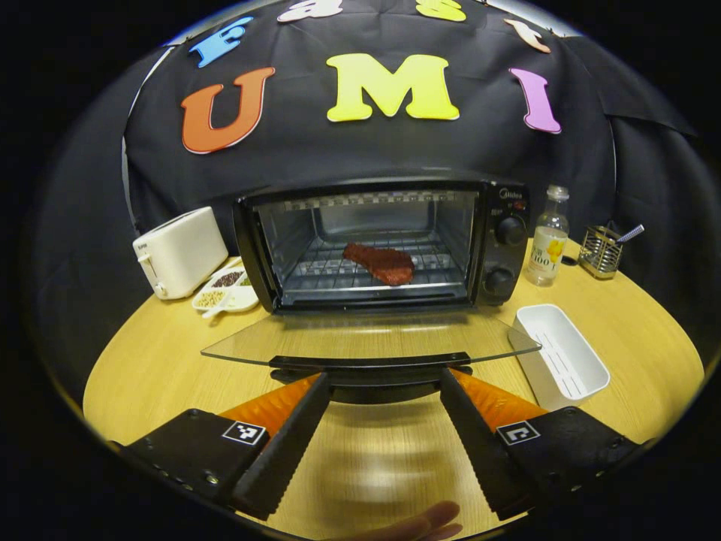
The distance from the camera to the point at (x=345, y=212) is 0.44 meters.
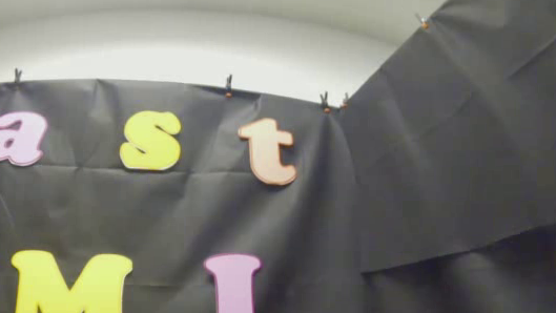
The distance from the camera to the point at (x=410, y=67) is 1.00 meters.
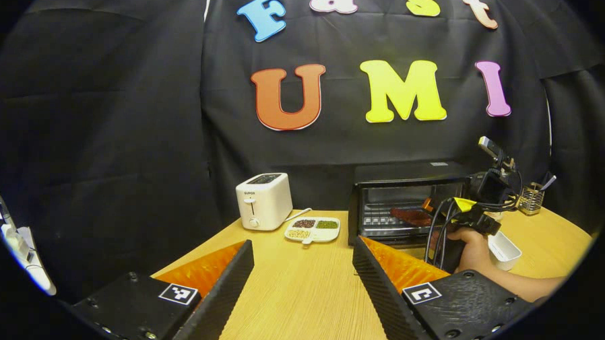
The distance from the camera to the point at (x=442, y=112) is 0.67 meters.
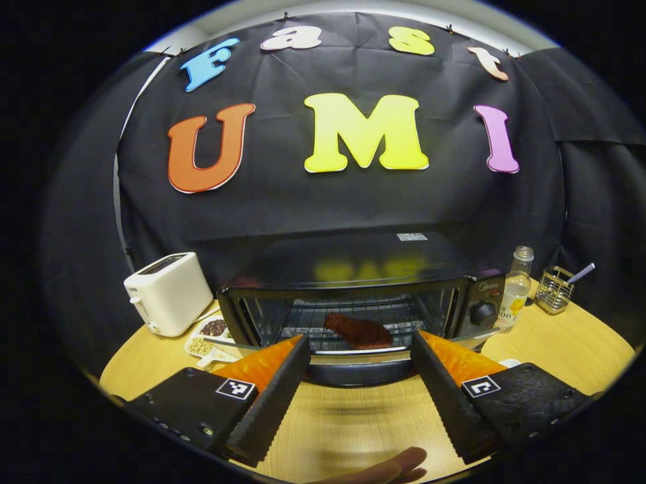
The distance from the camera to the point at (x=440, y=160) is 0.47 meters.
